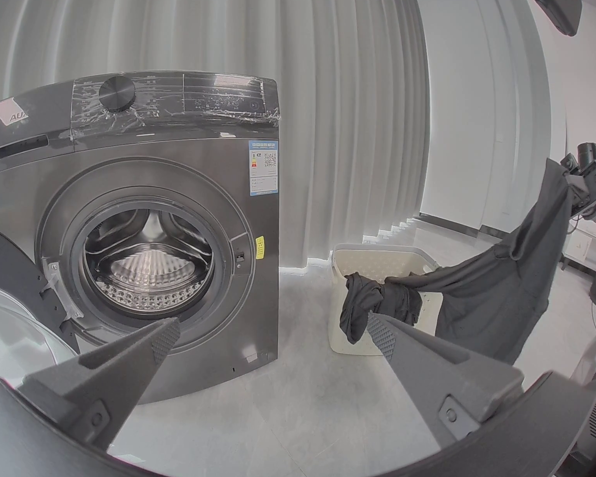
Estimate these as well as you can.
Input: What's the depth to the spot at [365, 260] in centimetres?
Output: approximately 81.1 centimetres
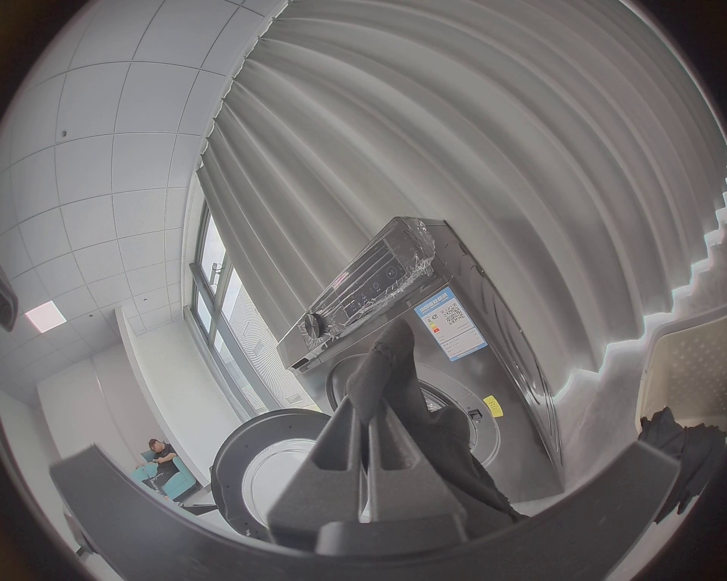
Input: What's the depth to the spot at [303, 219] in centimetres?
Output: approximately 96.3 centimetres
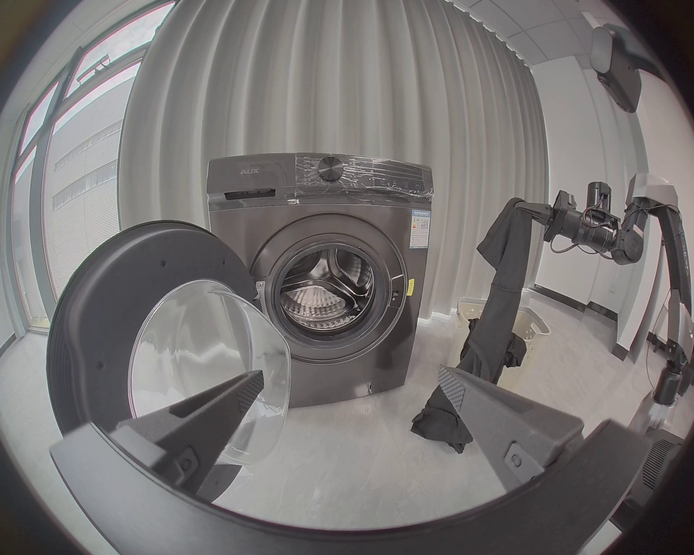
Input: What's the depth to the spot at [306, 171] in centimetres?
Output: approximately 38.6 centimetres
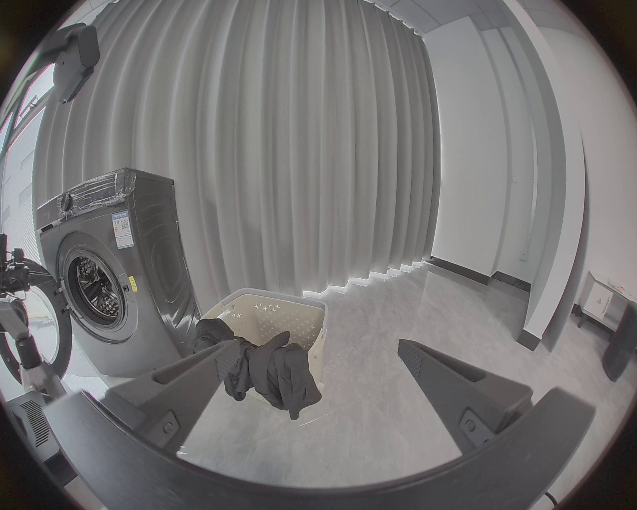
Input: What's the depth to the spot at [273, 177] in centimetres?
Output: approximately 91.7 centimetres
